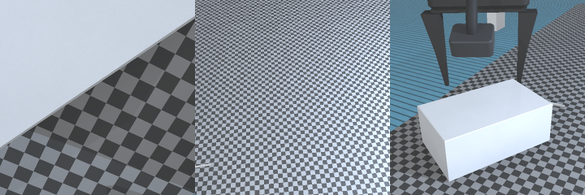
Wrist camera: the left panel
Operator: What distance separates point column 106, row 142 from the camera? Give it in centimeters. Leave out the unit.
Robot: 13.8
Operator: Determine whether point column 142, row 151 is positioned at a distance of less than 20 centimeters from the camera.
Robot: yep
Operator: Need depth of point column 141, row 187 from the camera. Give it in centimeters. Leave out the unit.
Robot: 14.9
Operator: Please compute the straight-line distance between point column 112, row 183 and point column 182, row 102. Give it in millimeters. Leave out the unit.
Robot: 67
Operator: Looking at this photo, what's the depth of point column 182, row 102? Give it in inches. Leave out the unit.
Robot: 5.2
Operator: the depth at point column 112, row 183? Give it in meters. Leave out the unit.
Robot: 0.147
